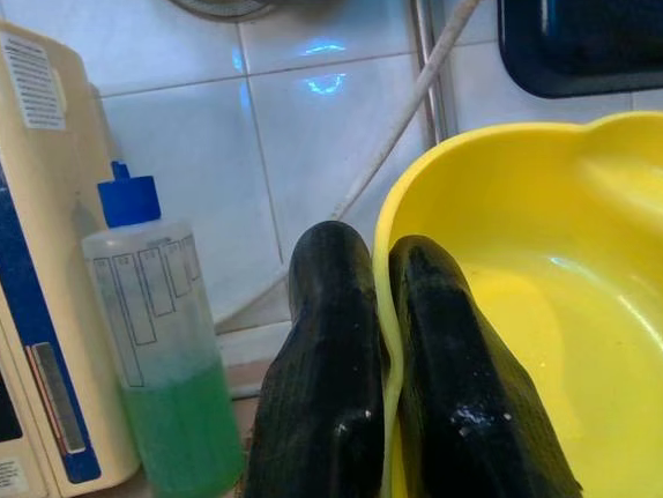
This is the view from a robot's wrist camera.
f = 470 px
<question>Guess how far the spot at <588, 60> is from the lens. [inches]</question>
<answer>Approximately 16.3 inches.</answer>
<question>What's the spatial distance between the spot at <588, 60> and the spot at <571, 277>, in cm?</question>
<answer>Approximately 35.5 centimetres.</answer>
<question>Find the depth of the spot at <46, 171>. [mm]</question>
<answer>Approximately 254 millimetres.</answer>
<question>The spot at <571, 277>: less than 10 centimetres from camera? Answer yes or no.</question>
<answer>No.</answer>
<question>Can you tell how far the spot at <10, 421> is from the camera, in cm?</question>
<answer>Approximately 26.7 centimetres.</answer>
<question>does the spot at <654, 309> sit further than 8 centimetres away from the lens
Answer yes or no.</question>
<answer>Yes.</answer>
